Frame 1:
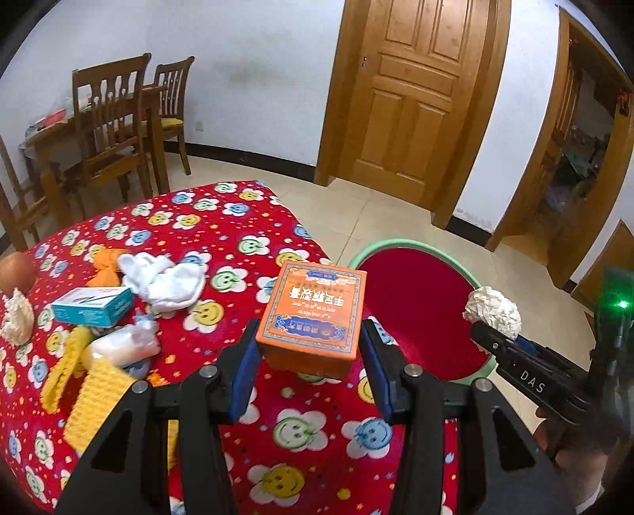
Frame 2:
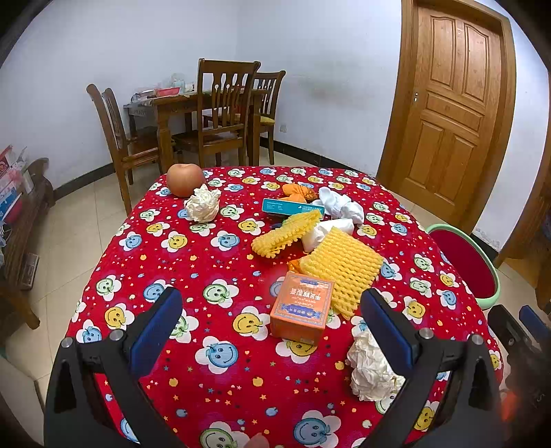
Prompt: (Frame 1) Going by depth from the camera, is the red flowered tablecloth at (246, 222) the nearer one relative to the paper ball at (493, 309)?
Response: No

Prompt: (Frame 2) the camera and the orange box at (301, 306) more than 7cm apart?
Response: Yes

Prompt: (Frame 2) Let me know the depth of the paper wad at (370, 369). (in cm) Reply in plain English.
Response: Roughly 12.6cm.

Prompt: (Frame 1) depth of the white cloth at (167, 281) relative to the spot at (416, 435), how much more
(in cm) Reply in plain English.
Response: The white cloth at (167, 281) sits 13.6cm further back.

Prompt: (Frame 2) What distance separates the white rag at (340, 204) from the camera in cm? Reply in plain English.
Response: Approximately 32.0cm.

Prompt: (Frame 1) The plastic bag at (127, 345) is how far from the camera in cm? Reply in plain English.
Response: Close to 12.6cm.

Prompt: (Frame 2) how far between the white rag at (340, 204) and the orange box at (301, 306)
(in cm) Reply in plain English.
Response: Looks like 20.7cm.

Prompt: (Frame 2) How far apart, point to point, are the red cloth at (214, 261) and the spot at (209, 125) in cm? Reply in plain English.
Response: Estimated: 117.2cm.

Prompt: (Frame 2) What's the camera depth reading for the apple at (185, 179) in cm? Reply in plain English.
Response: I'd estimate 35.5cm.

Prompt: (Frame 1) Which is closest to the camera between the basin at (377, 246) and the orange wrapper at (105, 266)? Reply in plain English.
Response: The orange wrapper, I think.

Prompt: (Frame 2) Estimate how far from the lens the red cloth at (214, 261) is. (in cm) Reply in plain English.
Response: 25.4cm or so.

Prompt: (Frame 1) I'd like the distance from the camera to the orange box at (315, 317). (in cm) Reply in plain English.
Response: I'd estimate 10.5cm.

